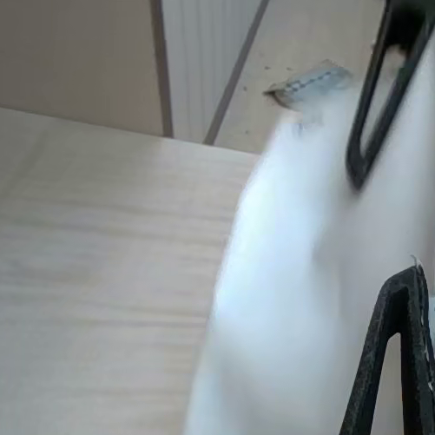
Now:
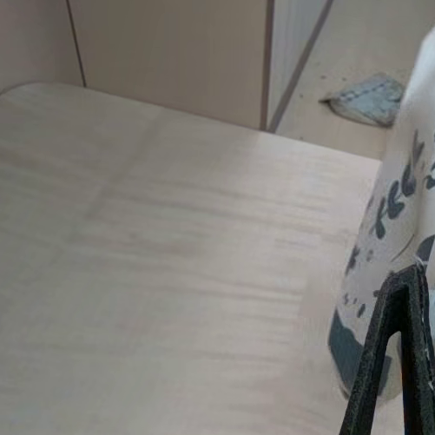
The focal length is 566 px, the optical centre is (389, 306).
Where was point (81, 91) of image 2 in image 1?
out of view
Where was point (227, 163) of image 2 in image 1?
[125, 175]
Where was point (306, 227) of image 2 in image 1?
[214, 241]
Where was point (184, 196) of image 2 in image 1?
[76, 215]
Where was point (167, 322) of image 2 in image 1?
[53, 359]
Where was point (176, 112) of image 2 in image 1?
[68, 122]
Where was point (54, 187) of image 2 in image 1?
out of view
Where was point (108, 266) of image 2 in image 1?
out of view
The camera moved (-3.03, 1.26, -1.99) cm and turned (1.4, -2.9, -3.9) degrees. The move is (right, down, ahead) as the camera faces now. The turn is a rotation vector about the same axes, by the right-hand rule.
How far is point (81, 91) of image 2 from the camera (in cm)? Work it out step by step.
Match in image 1: out of view, so can't triangulate
Depth ≈ 38.0 cm
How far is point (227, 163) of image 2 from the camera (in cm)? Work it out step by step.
Match in image 1: (125, 175)
Lens distortion: small
Without the rotation = (125, 175) rotated by (-1.4, 2.9, 3.9) degrees = (169, 176)
Shift in x = 169 - 227 = -58 px
Pixels from centre = 169 - 389 = -220 px
Depth = (focal length · move right - pixels from centre · move ahead) / shift = (566 · (-3.03) - (-220) · (-1.99)) / (-58) = (-1714.98 - 437.8) / (-58) = -2152.78 / (-58) = 37.1 cm
